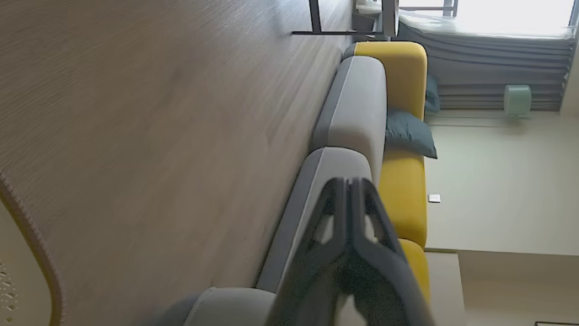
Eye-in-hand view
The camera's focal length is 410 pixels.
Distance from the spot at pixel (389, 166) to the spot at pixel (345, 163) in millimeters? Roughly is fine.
~900 mm.
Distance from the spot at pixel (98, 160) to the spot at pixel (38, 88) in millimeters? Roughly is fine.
~155 mm.
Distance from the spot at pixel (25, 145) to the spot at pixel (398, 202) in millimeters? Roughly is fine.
~2001 mm.
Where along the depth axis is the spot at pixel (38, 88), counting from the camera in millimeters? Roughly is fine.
~617 mm.
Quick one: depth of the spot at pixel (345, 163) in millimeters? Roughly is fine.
~1813 mm.
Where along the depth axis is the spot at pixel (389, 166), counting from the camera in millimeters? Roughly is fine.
~2619 mm.
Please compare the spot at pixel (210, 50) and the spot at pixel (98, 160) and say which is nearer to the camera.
The spot at pixel (98, 160).
